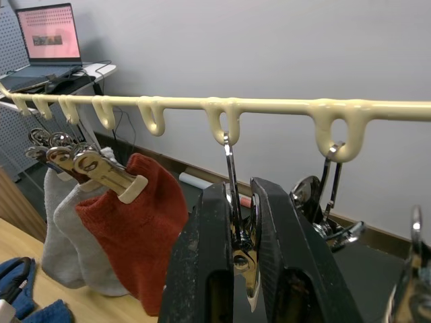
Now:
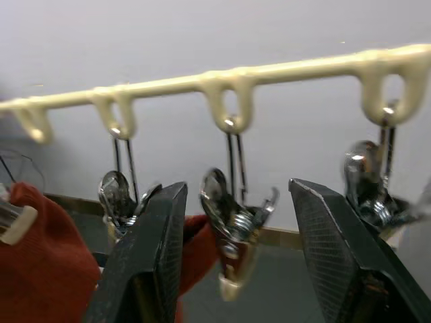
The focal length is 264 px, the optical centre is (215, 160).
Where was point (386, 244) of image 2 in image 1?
on the gripper
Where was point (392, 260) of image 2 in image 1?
on the gripper
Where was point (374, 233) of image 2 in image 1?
on the gripper
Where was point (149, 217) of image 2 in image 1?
on the gripper
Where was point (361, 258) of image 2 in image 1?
on the gripper
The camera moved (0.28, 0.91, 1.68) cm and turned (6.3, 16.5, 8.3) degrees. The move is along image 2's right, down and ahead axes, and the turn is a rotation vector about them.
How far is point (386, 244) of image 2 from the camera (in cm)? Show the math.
Same point in image 1: it moves with the camera, so can't triangulate
Estimated depth ≈ 6.4 cm
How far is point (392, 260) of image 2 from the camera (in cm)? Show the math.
Same point in image 1: it moves with the camera, so can't triangulate
Estimated depth ≈ 6.2 cm
